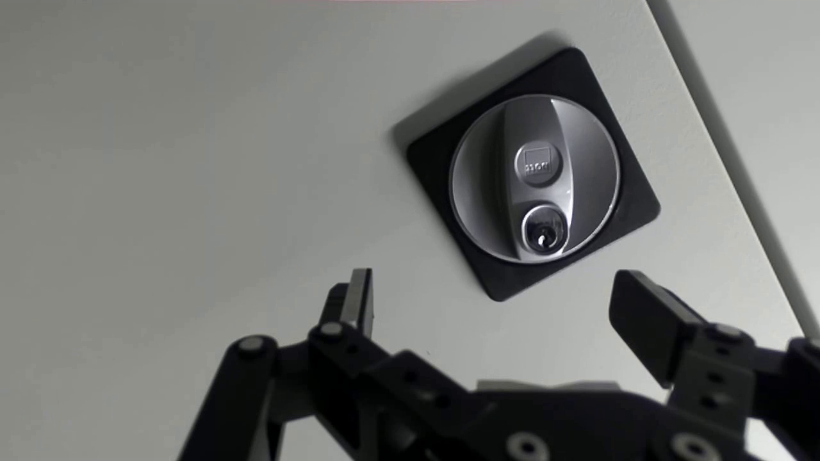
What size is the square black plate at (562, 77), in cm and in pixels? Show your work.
True size ≈ 8.6 cm
Opposite edges: (445, 223), (620, 128)
Apparent size = sqrt((620 - 445)^2 + (223 - 128)^2) = 199 px
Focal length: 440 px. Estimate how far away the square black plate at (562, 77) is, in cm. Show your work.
Depth = focal length * true size / apparent size = 440 * 8.6 / 199 = 19.0 cm
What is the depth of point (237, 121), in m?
0.197
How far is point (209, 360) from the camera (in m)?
0.220
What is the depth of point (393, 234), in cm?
20.6
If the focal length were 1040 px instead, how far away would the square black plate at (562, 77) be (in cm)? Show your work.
Depth = focal length * true size / apparent size = 1040 * 8.6 / 199 = 44.9 cm
